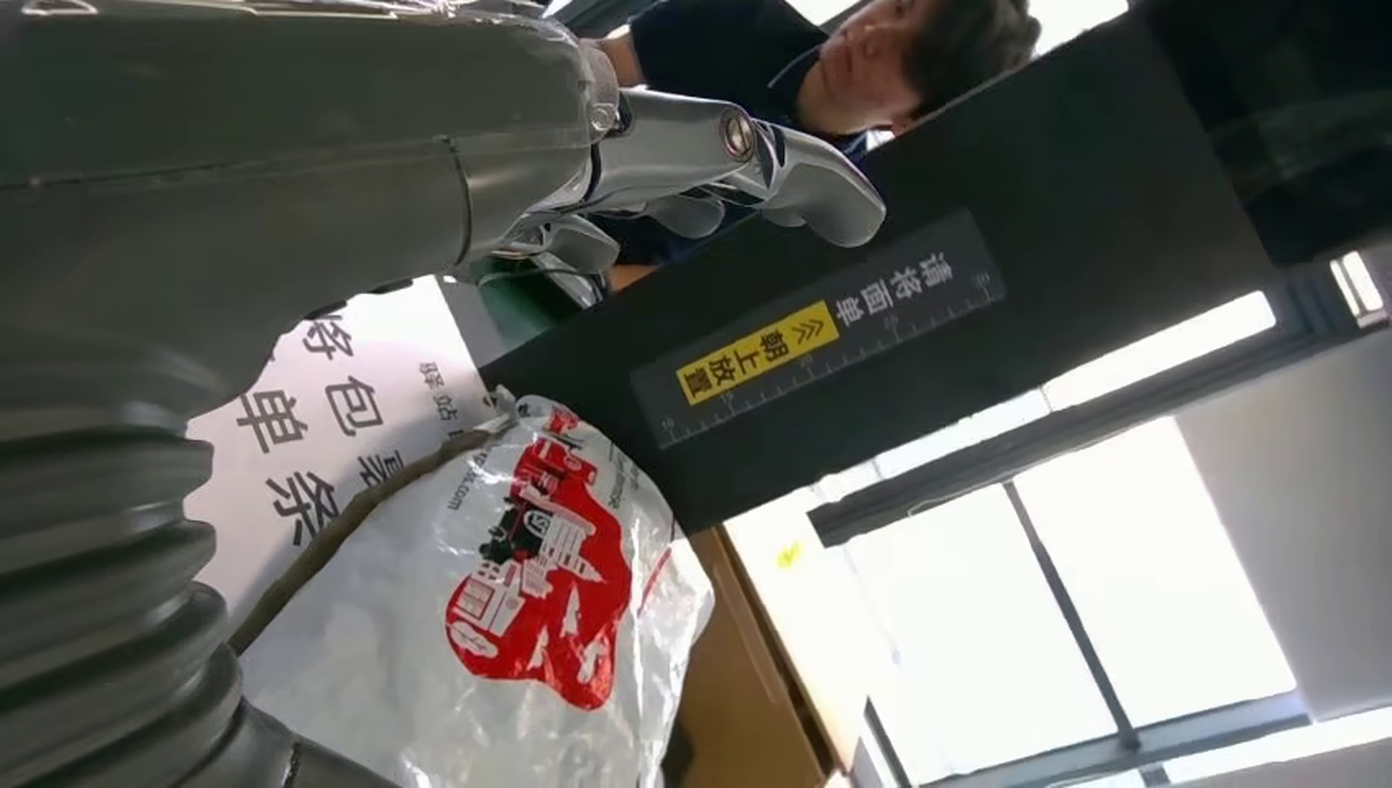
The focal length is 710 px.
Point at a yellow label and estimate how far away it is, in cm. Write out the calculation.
Location: (790, 337)
Endpoints: (681, 388), (831, 318)
Apparent size = √((831 - 681)² + (388 - 318)²) = 166 px
Physical size ≈ 9.0 cm
Depth = focal length · physical size / apparent size = 710 · 9.0 / 166 = 38.5 cm
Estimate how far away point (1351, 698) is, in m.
2.786
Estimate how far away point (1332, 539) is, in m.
2.721
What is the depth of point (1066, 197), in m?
0.331
